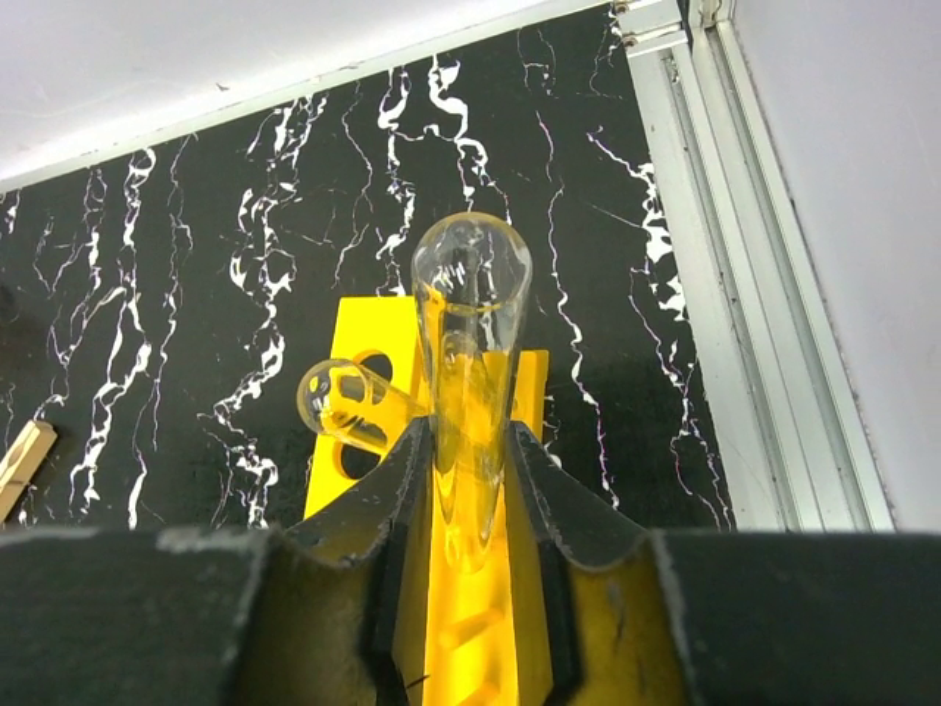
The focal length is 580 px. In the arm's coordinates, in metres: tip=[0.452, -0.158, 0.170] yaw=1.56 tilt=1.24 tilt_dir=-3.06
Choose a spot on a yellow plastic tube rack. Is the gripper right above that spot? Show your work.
Yellow plastic tube rack: pixel (352, 331)
Where the gripper would land: (554, 502)
Gap right in the picture ≈ -0.070 m
Gap up in the picture ≈ 0.062 m
Picture right, in the arm's axes = (cos(yaw), sin(yaw)) = (cos(1.56), sin(1.56)) = (0.011, 1.000)
Picture up, in the arm's axes = (-sin(yaw), cos(yaw)) = (-1.000, 0.011)
Move = gap right * picture right + gap up * picture up = -0.070 * (0.011, 1.000) + 0.062 * (-1.000, 0.011) = (-0.063, -0.069) m
Goal = tip + move = (0.452, -0.158) + (-0.063, -0.069) = (0.389, -0.227) m
Length of the move = sqrt((-0.063)^2 + (-0.069)^2) = 0.093 m
Lined up (within 0.02 m)? 0.093 >= 0.02, so no
